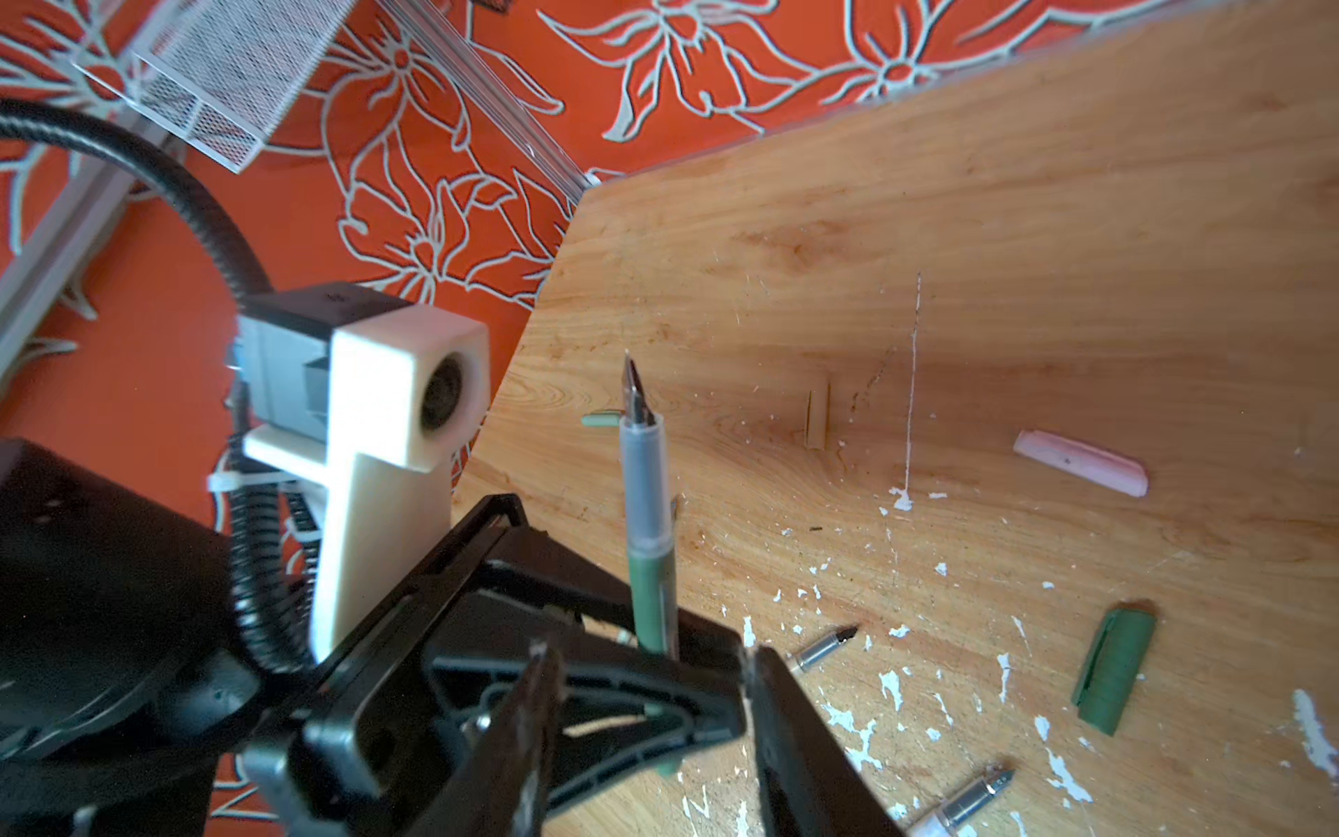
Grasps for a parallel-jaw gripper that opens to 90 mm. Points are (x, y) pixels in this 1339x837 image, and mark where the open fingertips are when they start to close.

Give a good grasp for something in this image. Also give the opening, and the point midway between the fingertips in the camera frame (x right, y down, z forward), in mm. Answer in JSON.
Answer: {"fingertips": [[995, 430], [1176, 509]], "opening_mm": 84, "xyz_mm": [241, 33, 268]}

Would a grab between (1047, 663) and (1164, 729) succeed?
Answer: Yes

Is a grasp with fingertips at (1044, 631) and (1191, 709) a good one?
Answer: Yes

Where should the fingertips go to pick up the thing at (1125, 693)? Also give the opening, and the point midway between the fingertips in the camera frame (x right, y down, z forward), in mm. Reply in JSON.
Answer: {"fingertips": [[1059, 639], [1172, 696]], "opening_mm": 41, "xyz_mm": [226, 121, 231]}

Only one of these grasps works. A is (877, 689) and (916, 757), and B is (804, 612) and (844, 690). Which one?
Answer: B

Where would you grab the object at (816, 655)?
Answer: [[814, 618], [845, 672]]

